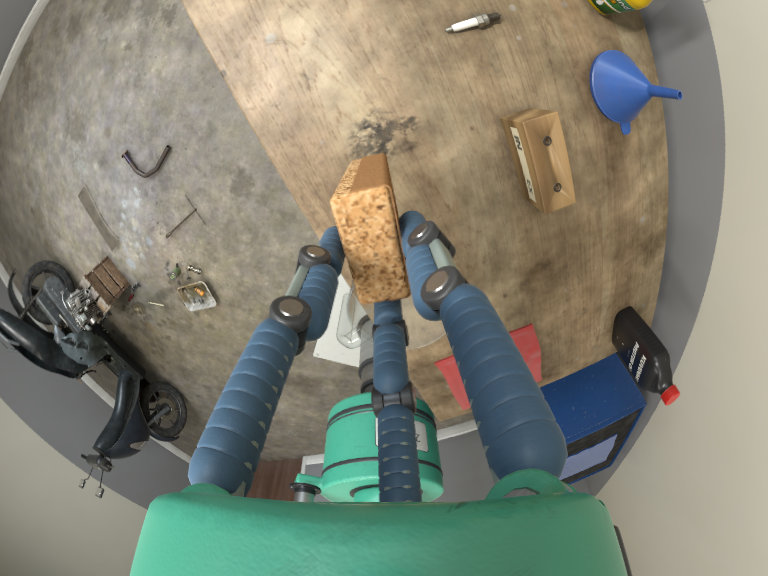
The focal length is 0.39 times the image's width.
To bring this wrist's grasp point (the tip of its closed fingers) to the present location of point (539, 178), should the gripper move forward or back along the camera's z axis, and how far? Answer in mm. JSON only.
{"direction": "forward", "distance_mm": 138}

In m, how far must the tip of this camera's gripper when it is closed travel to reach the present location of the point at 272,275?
1.44

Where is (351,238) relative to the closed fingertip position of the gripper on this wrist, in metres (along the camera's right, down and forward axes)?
(-0.012, -0.008, -0.024)

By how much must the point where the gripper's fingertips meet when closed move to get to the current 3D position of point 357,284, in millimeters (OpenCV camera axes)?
(-11, 14, -10)

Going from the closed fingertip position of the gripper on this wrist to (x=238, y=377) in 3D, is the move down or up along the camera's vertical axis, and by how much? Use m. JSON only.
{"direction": "down", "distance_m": 0.039}

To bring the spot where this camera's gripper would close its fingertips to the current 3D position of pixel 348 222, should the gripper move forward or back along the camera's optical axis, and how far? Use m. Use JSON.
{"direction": "back", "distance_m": 0.029}

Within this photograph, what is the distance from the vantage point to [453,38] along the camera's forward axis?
0.27 metres

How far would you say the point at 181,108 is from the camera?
968mm

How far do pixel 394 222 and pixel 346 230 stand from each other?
2.3 cm

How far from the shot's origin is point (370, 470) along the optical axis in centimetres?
61.6

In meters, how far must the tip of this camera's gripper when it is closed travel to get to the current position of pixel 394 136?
0.25

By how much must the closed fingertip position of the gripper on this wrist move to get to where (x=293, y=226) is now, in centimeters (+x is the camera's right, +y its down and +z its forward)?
(-41.6, -27.0, 117.1)

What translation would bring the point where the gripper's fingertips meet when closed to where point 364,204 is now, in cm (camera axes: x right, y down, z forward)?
(-0.6, -2.2, -3.3)

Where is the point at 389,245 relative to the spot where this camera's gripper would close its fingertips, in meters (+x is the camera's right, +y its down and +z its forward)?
(0.006, -0.005, -0.022)

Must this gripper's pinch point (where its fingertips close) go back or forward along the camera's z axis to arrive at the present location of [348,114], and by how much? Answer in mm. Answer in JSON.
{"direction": "forward", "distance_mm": 160}

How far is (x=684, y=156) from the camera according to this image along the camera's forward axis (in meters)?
0.30

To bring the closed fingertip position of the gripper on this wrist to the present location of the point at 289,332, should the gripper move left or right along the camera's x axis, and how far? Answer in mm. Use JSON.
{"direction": "left", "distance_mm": 27}

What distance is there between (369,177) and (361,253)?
0.04 metres

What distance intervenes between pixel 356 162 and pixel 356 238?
9.4 cm

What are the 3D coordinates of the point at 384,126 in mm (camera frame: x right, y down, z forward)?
(1, -199, 336)
